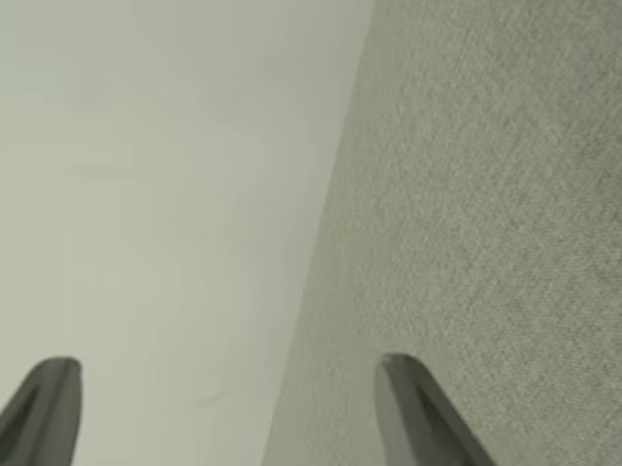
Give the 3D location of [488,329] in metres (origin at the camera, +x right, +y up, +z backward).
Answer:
(0.047, -0.026, -0.201)

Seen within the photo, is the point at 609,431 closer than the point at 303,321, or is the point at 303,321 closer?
the point at 609,431

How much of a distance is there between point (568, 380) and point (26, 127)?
43.2 centimetres

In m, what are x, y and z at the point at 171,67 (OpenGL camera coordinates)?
(-0.093, 0.108, -0.492)

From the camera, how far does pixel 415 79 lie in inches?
10.33

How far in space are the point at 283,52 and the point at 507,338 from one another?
1.143 ft

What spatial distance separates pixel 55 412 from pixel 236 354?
2.046 feet

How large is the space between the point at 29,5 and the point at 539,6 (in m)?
0.355

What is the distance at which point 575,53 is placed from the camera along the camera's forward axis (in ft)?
0.553

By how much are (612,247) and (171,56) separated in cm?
38.5

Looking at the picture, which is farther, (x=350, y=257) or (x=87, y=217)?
(x=87, y=217)

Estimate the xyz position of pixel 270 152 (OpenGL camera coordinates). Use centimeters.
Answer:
(-3.1, 5.9, -55.0)

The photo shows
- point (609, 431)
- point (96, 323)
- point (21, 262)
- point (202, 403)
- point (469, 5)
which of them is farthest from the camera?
point (202, 403)

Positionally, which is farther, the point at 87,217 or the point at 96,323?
the point at 96,323

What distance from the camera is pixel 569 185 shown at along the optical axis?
168 millimetres

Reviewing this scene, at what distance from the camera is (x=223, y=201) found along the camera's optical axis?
57.4 cm

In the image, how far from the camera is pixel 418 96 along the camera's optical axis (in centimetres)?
25.8

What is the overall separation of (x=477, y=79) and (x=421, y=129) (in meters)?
0.041

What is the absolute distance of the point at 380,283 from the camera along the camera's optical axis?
283mm

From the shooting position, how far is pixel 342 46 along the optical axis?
0.504m

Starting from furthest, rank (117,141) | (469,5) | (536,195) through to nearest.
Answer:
1. (117,141)
2. (469,5)
3. (536,195)

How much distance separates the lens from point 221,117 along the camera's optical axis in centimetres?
52.4

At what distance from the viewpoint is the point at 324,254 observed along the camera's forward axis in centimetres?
38.7
